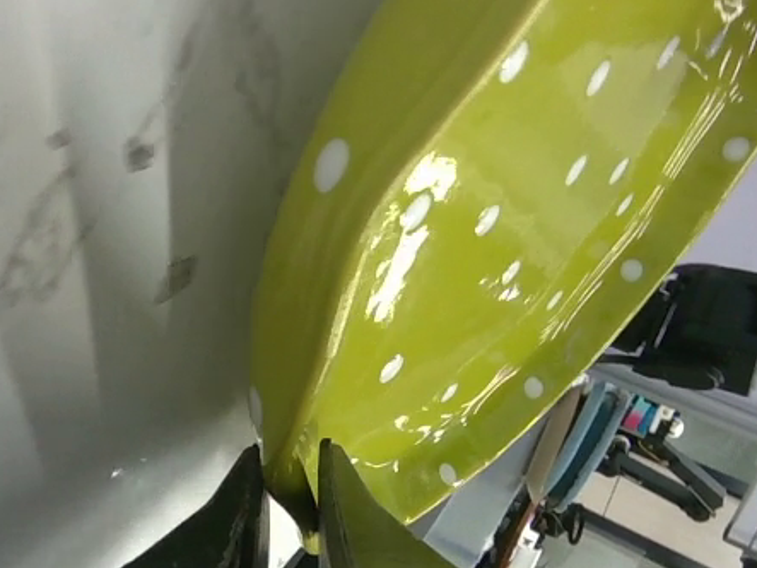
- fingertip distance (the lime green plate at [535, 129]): 96 mm
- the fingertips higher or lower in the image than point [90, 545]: higher
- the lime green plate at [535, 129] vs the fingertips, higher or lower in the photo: higher
